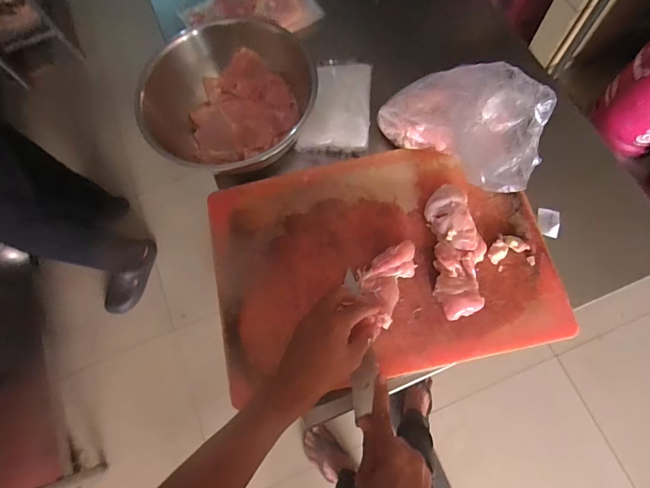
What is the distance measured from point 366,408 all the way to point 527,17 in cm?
162.5

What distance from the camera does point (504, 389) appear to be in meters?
1.315

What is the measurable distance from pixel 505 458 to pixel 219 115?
1381 millimetres

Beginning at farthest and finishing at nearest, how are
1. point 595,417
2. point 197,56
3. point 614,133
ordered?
point 614,133, point 595,417, point 197,56

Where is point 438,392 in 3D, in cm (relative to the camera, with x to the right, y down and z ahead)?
(40.0, 52.3, 134.0)

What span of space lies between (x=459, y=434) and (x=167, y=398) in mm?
1047

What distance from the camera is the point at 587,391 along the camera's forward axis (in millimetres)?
1203

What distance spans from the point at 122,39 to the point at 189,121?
1.810 m

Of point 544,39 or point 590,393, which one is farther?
point 544,39

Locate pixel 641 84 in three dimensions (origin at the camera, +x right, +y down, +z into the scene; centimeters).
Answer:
(105.3, -53.1, 126.8)

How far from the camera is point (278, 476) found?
120.8cm

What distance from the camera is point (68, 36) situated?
185.3 cm

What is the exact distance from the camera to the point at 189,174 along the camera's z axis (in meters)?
1.423

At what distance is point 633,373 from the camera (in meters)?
1.210

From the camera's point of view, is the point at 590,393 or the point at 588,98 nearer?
the point at 590,393

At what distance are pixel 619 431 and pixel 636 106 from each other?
3.482 ft

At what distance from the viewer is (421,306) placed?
521 mm

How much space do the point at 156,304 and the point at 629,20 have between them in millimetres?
2027

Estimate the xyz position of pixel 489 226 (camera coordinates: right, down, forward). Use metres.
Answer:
(0.236, -0.026, 0.548)

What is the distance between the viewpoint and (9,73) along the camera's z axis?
1.742 meters

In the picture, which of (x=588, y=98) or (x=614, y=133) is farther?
(x=588, y=98)

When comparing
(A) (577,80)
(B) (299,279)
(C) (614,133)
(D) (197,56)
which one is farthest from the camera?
(A) (577,80)

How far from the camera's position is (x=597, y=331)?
1228 millimetres
